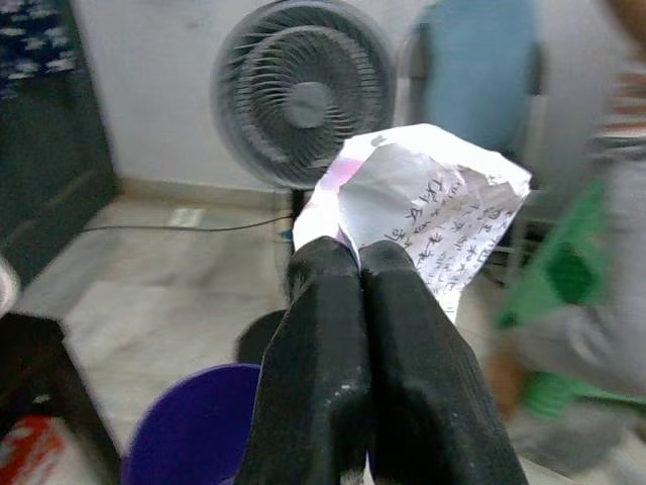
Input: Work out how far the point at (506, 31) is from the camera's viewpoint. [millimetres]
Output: 1041 mm.
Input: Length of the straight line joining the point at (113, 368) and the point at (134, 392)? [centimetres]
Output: 9.0 cm.
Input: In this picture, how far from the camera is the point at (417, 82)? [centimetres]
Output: 115.5 cm.
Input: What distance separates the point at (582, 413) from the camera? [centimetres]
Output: 88.8 cm.
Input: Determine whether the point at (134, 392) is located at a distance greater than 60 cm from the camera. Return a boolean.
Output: True
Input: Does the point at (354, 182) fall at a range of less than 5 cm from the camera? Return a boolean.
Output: False
